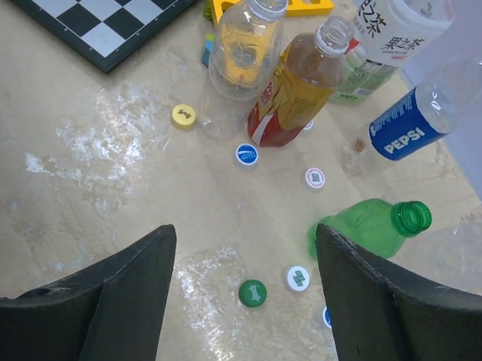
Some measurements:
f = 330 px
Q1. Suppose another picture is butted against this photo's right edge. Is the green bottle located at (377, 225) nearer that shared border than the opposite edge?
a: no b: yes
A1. b

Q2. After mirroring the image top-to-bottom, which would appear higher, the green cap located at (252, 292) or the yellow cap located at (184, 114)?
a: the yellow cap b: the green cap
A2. b

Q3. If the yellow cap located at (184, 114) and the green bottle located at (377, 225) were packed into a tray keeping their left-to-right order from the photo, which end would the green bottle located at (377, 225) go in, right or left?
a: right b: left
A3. a

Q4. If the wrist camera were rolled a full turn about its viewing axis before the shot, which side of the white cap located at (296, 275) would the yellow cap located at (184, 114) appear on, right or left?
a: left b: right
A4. a

